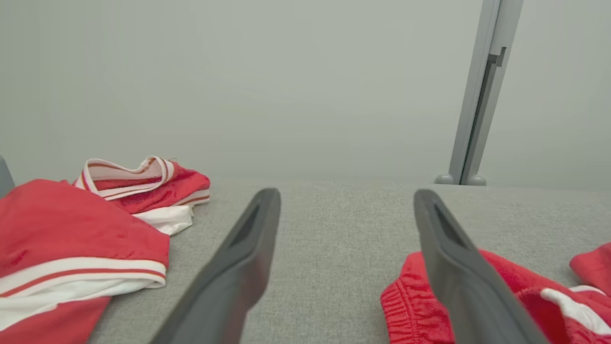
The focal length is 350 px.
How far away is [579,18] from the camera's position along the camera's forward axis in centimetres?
54.9

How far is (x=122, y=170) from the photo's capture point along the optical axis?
0.343 metres

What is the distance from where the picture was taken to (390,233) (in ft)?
1.048

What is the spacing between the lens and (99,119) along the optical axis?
744 mm

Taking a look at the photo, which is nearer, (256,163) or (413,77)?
(413,77)

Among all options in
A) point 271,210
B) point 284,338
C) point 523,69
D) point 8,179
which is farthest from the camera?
point 8,179

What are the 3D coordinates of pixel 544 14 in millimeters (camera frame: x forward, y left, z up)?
(556, -416, 278)

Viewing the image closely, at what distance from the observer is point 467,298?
0.067 meters

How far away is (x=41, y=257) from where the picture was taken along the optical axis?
0.830 ft

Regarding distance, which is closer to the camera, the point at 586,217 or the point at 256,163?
the point at 586,217

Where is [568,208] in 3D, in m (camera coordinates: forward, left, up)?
(0.359, -0.299, -0.042)

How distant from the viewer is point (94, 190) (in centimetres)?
31.8

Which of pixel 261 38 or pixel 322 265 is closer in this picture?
pixel 322 265

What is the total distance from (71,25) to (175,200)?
0.515m

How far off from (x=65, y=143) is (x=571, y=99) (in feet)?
3.341

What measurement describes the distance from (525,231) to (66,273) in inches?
14.85

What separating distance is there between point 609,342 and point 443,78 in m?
0.560

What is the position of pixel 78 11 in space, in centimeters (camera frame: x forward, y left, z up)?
(65.6, 39.2, 27.8)

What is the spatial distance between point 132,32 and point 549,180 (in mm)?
868

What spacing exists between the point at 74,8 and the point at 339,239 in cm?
64.5

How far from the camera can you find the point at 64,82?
2.356ft

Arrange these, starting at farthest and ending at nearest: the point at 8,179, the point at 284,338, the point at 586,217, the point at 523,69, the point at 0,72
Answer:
the point at 8,179 → the point at 0,72 → the point at 523,69 → the point at 586,217 → the point at 284,338

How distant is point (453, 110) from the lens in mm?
650
